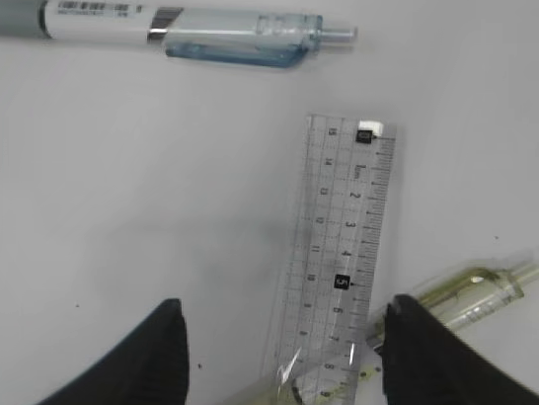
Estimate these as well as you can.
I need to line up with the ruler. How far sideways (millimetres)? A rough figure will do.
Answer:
Right: 17 millimeters
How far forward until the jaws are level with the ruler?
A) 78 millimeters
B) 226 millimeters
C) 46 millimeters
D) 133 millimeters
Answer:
C) 46 millimeters
